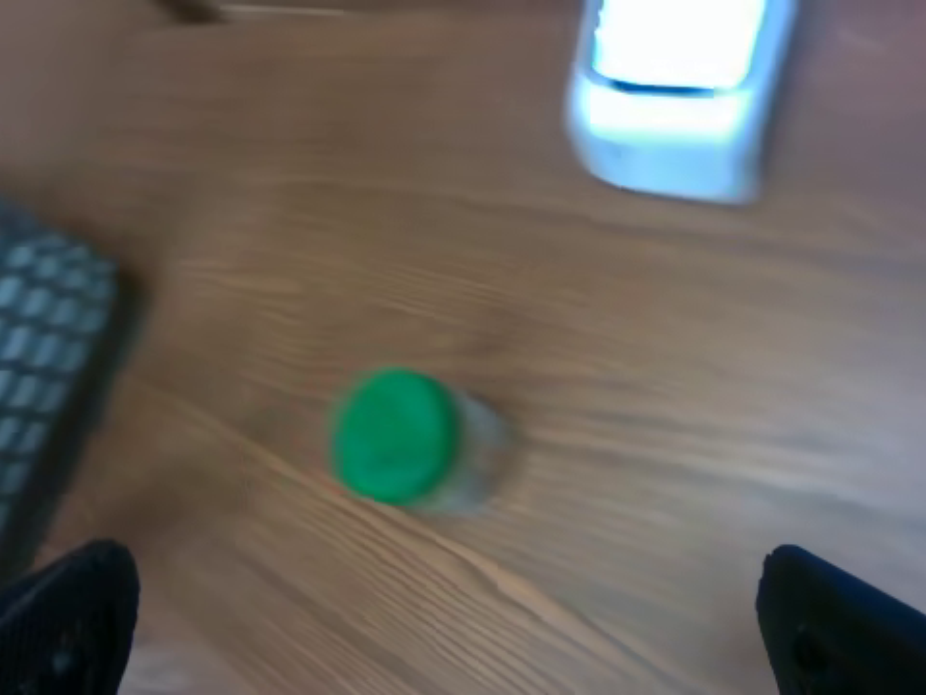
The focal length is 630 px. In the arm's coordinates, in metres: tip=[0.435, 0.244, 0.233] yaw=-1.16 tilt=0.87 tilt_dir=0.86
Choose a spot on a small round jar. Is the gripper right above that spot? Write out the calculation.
Small round jar: at (417, 444)
Where the gripper would land: (694, 567)
Error right in the image ~ -0.107 m
Error up in the image ~ 0.053 m
Image right, in the arm's axes = (cos(yaw), sin(yaw)) = (cos(-1.16), sin(-1.16)) = (0.399, -0.917)
Image up, in the arm's axes = (-sin(yaw), cos(yaw)) = (0.917, 0.399)
Move = error right * image right + error up * image up = -0.107 * (0.399, -0.917) + 0.053 * (0.917, 0.399) = (0.006, 0.119) m
New position = tip + move = (0.435, 0.244) + (0.006, 0.119) = (0.441, 0.363) m
Distance to move = sqrt(0.006**2 + 0.119**2) = 0.119 m
Lined up (within 0.02 m)? 0.119 >= 0.02, so no
